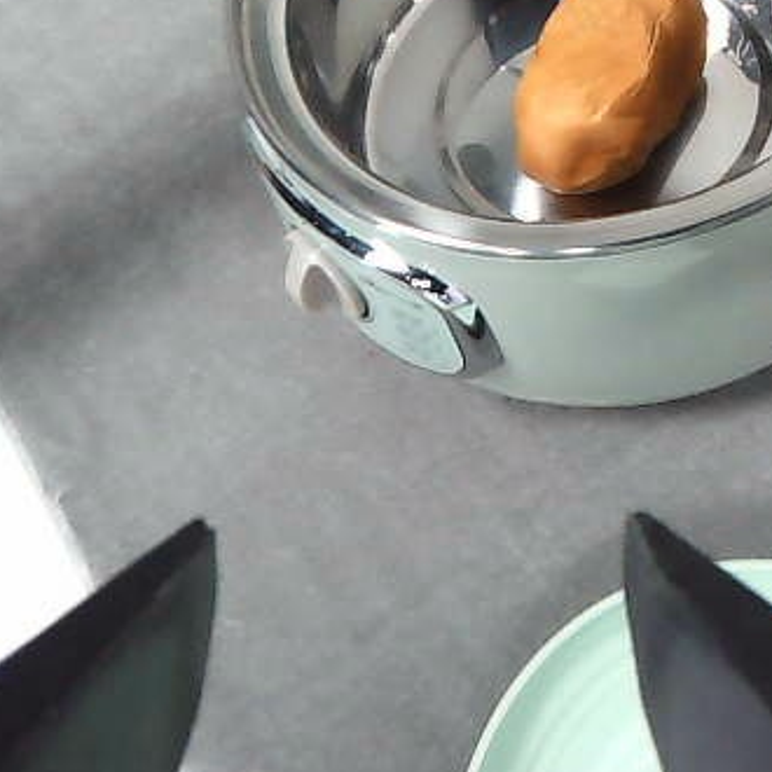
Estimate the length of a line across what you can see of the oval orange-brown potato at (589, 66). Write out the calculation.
True size: about 5.7 cm
Opposite edges: (538, 40), (682, 113)
Apparent size = sqrt((682 - 538)^2 + (113 - 40)^2) = 161 px
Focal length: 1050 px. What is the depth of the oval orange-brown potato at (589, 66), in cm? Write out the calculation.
Distance = focal length * true size / apparent size = 1050 * 5.7 / 161 = 37.2 cm
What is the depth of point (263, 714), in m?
0.388
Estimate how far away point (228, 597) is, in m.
0.411
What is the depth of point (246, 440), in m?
0.440
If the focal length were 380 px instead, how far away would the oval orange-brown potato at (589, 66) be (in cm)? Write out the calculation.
Distance = focal length * true size / apparent size = 380 * 5.7 / 161 = 13.5 cm
